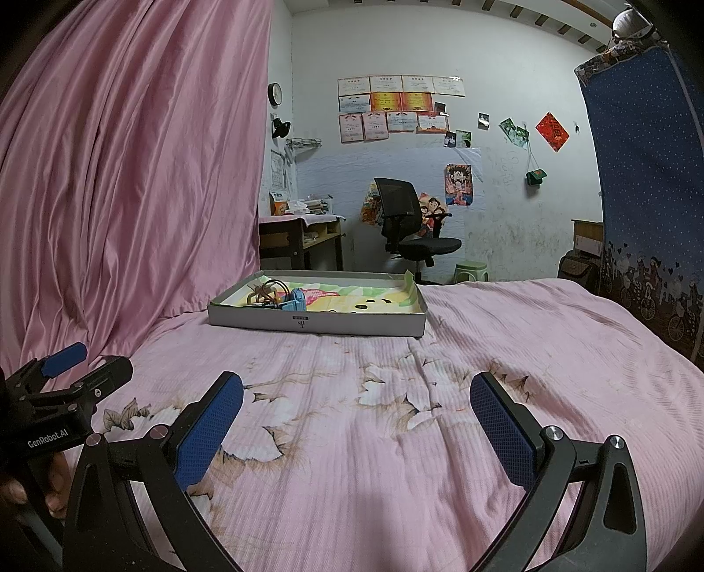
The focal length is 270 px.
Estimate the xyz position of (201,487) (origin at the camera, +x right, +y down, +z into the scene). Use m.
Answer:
(-0.096, 0.120, 0.118)

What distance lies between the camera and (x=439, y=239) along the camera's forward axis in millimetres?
1950

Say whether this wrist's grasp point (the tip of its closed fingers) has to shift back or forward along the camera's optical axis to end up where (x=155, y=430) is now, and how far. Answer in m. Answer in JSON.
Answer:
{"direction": "back", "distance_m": 0.070}

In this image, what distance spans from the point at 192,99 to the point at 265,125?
1.716 feet

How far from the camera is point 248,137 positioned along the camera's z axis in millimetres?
1107

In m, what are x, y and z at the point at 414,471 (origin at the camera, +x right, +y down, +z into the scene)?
(0.040, 0.116, 0.150)

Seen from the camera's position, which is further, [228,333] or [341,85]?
[341,85]

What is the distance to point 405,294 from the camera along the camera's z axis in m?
0.557

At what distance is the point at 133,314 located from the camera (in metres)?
0.573

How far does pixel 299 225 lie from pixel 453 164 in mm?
1616

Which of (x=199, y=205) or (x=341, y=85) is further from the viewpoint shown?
(x=341, y=85)

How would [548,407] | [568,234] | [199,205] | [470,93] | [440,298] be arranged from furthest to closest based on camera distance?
[568,234] > [470,93] > [199,205] > [440,298] > [548,407]

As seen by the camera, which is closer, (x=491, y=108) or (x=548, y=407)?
(x=548, y=407)

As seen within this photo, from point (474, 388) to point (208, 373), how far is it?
0.254 metres

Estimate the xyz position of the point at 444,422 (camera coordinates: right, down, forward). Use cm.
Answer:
(7.4, 10.3, 19.6)

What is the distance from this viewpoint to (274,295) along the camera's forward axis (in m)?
0.469

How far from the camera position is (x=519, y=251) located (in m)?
2.137

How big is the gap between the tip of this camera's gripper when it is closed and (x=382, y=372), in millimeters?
177

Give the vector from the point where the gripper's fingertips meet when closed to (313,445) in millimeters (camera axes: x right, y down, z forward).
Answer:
(-29, 67, 37)

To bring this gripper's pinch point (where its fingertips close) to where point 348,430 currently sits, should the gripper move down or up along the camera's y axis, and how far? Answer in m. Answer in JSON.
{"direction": "down", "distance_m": 0.069}

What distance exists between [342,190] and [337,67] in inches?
50.20

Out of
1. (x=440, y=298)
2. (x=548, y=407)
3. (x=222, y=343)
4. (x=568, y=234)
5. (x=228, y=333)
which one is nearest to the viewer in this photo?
(x=548, y=407)

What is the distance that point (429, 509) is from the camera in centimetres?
11.6

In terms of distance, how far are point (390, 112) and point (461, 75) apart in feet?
2.771

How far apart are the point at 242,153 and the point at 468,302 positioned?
118.9 cm

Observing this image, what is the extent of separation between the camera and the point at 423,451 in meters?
0.169

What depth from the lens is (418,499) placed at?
0.410 ft
